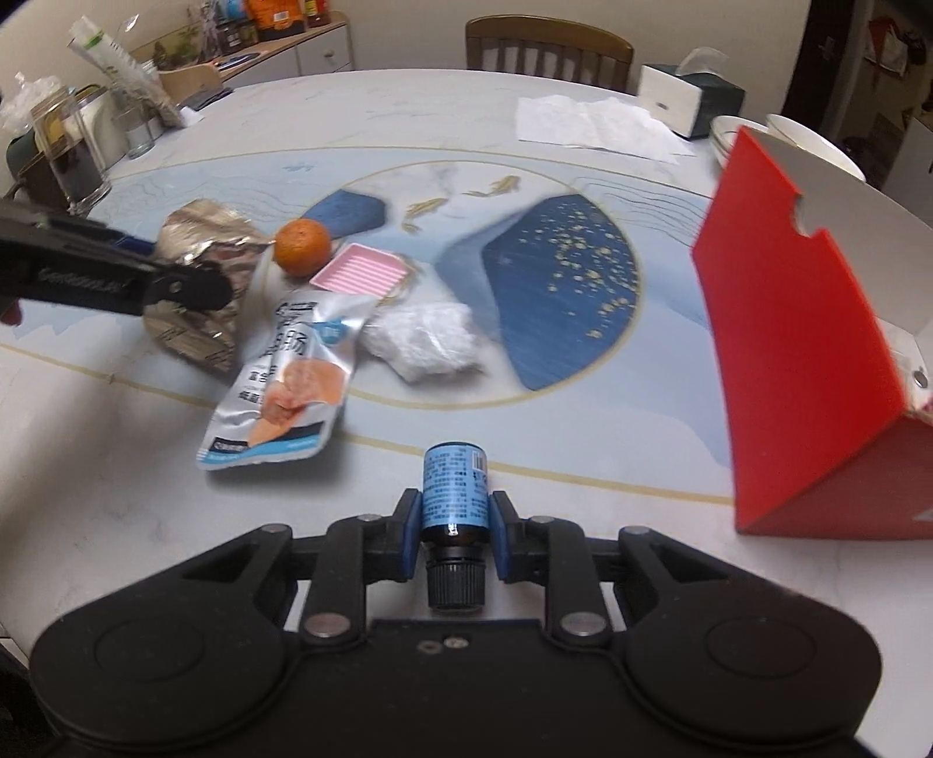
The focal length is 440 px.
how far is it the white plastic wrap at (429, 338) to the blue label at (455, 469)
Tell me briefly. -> 7.6 cm
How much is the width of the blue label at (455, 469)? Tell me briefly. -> Maybe 2.1 cm.
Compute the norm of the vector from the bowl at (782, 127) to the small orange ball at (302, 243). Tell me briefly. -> About 45.1 cm, straight-line.
